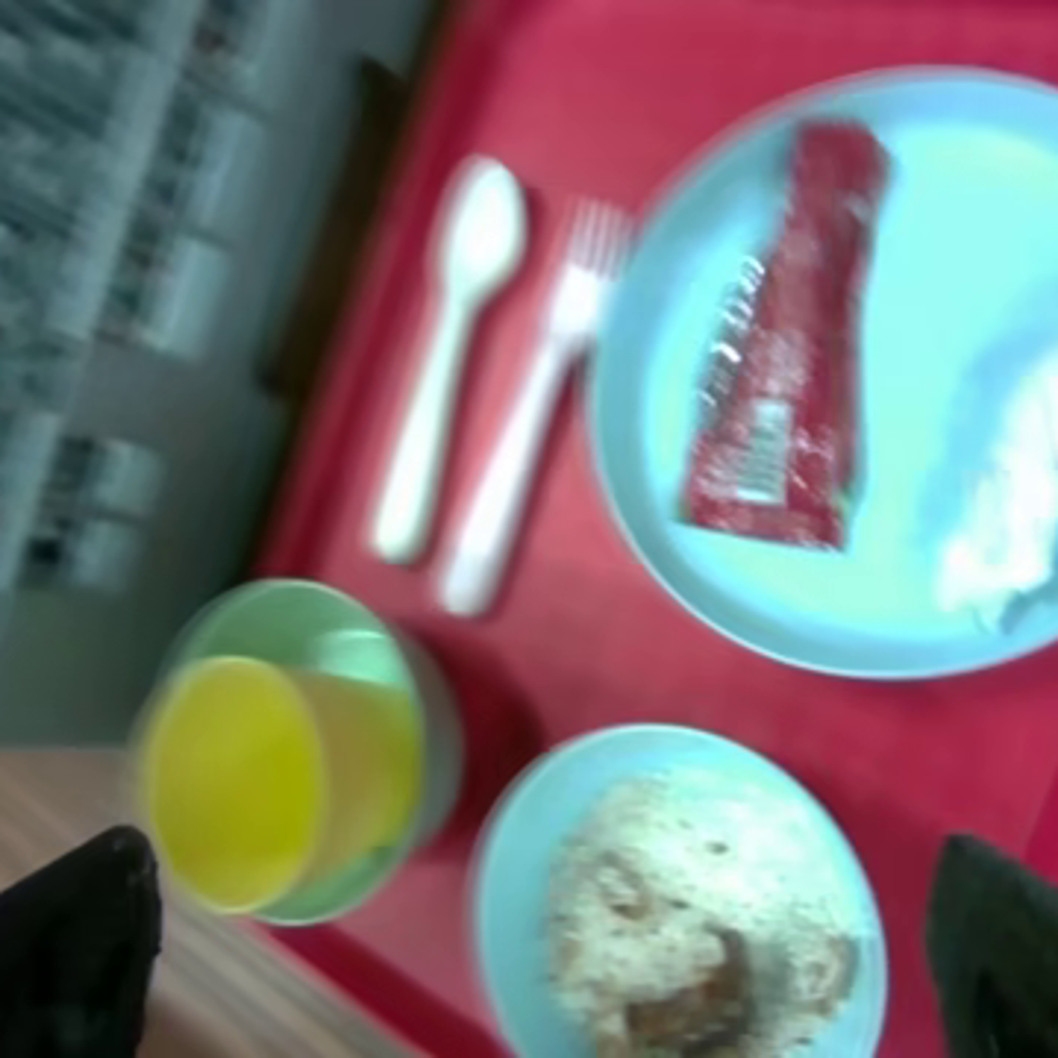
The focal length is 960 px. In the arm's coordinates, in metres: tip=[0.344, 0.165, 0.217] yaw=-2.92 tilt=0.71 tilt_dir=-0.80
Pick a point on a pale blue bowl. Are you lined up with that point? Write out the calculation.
Pale blue bowl: at (618, 753)
Spot straight below the gripper: (844, 744)
Gap right in the image ≈ -0.066 m
Gap up in the image ≈ -0.003 m
Image right, in the arm's axes = (cos(yaw), sin(yaw)) = (cos(-2.92), sin(-2.92)) = (-0.976, -0.220)
Image up, in the arm's axes = (-sin(yaw), cos(yaw)) = (0.220, -0.976)
Move = gap right × image right + gap up × image up = -0.066 × (-0.976, -0.220) + (-0.003) × (0.220, -0.976) = (0.064, 0.017) m
Target = tip + move = (0.344, 0.165) + (0.064, 0.017) = (0.408, 0.182) m
Length of the move = √(0.064² + 0.017²) = 0.066 m
Lined up (within 0.02 m)? 0.066 ≥ 0.02, so no
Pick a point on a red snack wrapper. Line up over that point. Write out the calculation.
Red snack wrapper: at (780, 430)
Spot straight below the gripper: (844, 744)
Gap right in the image ≈ -0.014 m
Gap up in the image ≈ 0.101 m
Image right, in the arm's axes = (cos(yaw), sin(yaw)) = (cos(-2.92), sin(-2.92)) = (-0.976, -0.220)
Image up, in the arm's axes = (-sin(yaw), cos(yaw)) = (0.220, -0.976)
Move = gap right × image right + gap up × image up = -0.014 × (-0.976, -0.220) + 0.101 × (0.220, -0.976) = (0.036, -0.095) m
Target = tip + move = (0.344, 0.165) + (0.036, -0.095) = (0.380, 0.070) m
Length of the move = √(0.036² + (-0.095)²) = 0.102 m
Lined up to begin with (within 0.02 m)? 0.102 ≥ 0.02, so no
